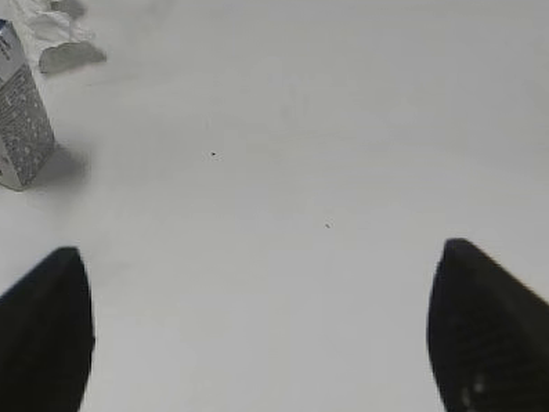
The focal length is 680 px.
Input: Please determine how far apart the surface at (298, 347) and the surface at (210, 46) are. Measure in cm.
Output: 25.0 cm
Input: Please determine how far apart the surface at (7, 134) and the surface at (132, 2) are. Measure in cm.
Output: 19.8 cm
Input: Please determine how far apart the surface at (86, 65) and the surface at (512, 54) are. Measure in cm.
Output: 31.5 cm
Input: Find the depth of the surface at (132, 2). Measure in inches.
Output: 21.4 in
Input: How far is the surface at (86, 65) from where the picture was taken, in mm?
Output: 506 mm
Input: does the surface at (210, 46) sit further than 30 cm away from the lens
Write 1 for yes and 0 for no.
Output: 1
